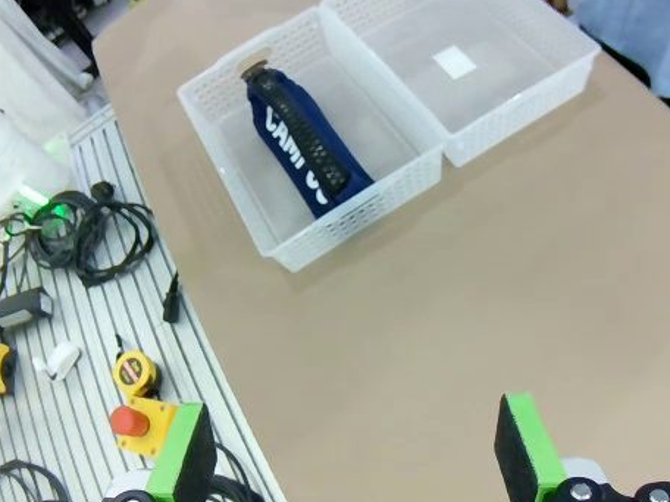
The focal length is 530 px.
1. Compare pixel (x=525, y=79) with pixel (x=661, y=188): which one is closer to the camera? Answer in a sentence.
When pixel (x=525, y=79) and pixel (x=661, y=188) are compared by distance to the camera, the closer is pixel (x=661, y=188).
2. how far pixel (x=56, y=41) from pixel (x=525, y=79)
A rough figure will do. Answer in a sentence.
The estimated distance from pixel (x=525, y=79) to pixel (x=56, y=41) is 2799 millimeters.
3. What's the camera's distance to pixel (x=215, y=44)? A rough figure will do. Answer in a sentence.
The z-distance from the camera to pixel (x=215, y=44) is 780 millimeters.
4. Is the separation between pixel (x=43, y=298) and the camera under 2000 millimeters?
Yes.
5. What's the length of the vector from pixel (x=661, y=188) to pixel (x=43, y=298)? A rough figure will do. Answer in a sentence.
The distance from pixel (x=661, y=188) to pixel (x=43, y=298) is 907 millimeters.
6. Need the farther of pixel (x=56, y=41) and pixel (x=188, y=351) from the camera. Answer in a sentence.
Of pixel (x=56, y=41) and pixel (x=188, y=351), the one sitting further away is pixel (x=56, y=41).
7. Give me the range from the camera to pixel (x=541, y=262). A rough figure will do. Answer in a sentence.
Relative to the camera, pixel (x=541, y=262) sits at a depth of 505 millimeters.
